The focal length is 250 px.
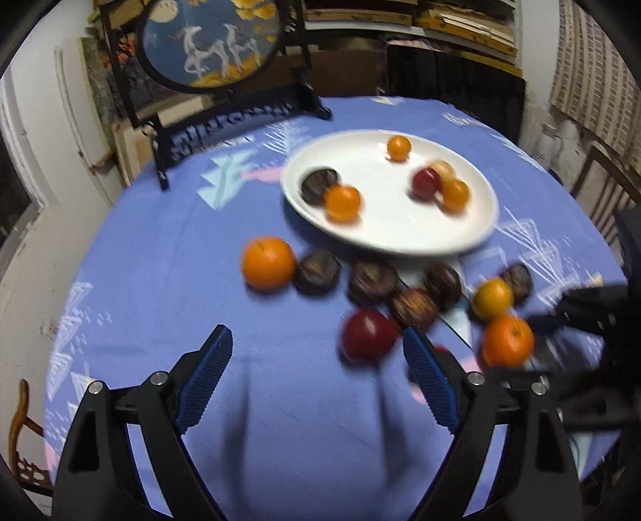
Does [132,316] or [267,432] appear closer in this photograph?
[267,432]

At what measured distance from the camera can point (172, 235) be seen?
274mm

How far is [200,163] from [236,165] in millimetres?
94

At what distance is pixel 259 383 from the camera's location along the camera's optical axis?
16.0cm

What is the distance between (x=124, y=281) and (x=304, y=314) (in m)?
0.22

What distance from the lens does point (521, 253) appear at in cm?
21.3

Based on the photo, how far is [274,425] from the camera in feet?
0.46

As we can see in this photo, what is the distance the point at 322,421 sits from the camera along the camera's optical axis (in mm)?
140

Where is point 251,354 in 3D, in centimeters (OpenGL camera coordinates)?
(-5.0, -6.9, -17.5)

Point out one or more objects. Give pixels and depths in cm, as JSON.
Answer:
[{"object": "dark red plum", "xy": [371, 337], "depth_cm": 14.5}]

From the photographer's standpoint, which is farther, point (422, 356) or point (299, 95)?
point (299, 95)

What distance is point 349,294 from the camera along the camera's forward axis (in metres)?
0.20

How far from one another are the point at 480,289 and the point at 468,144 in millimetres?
376

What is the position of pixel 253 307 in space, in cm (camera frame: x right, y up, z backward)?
(-5.4, -3.8, -20.2)

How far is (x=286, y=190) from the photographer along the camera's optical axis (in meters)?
0.24

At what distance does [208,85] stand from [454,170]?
1.494ft

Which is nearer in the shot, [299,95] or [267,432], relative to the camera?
[267,432]

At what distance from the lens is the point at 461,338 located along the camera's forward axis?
167mm
